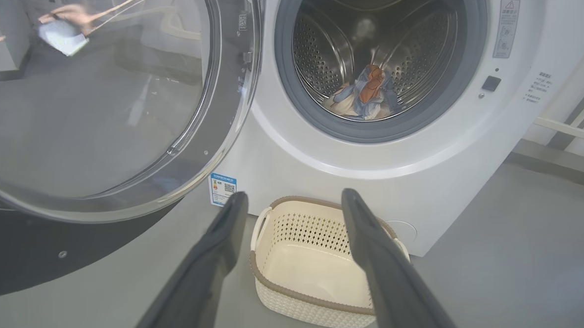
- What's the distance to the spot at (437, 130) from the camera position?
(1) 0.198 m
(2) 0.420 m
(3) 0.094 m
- 2
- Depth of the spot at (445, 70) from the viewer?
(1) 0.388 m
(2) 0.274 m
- 1
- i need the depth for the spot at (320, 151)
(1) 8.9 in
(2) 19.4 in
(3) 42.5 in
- 2
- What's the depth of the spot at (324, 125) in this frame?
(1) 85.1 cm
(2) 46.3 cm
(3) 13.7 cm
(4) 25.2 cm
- 2
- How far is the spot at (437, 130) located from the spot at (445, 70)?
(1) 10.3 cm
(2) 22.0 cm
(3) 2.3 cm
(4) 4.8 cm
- 1
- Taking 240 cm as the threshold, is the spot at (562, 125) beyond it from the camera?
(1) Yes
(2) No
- 2
